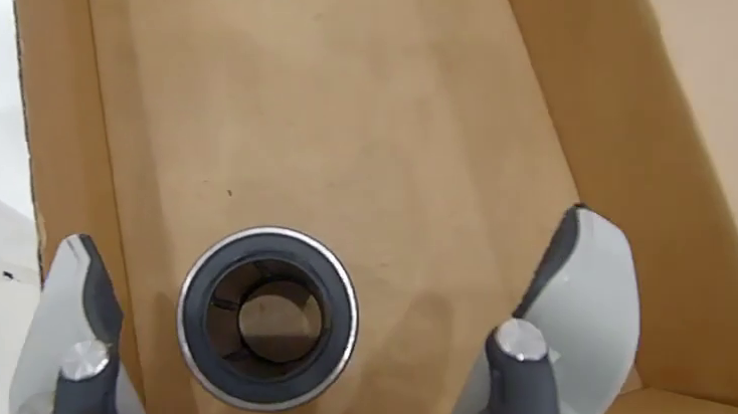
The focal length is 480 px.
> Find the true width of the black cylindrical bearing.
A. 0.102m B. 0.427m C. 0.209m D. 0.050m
D
